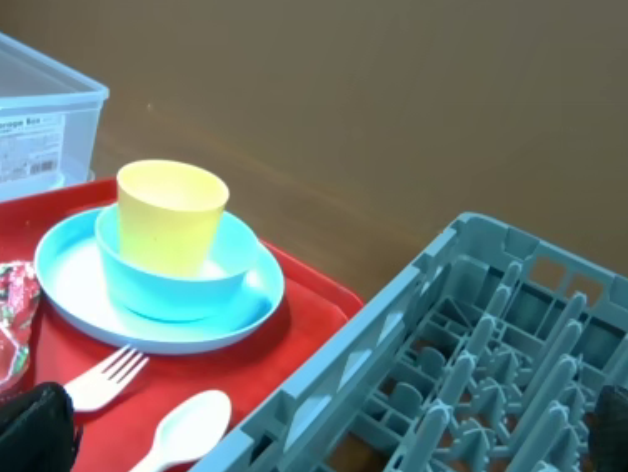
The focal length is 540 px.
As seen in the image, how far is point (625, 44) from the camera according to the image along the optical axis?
0.483m

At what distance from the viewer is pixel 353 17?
605 millimetres

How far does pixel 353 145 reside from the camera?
0.654 m

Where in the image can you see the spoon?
(179, 431)

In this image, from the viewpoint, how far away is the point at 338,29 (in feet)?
2.030

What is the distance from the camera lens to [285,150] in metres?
0.705

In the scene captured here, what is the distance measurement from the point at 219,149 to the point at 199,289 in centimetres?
39.3

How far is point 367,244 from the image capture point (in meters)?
0.599

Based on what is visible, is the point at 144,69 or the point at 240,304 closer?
the point at 240,304

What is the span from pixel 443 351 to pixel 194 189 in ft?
0.754

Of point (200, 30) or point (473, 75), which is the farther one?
point (200, 30)

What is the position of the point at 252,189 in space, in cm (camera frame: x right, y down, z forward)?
(-7.3, -5.6, 64.6)

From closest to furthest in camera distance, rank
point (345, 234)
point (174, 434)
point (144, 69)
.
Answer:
point (174, 434) → point (345, 234) → point (144, 69)

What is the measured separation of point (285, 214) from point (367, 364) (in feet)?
1.024

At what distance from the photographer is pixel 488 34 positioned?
540 millimetres

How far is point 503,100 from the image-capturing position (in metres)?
0.552

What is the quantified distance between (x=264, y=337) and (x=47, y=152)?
0.841ft

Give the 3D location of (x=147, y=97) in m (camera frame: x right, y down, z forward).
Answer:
(-0.245, -0.205, 0.796)
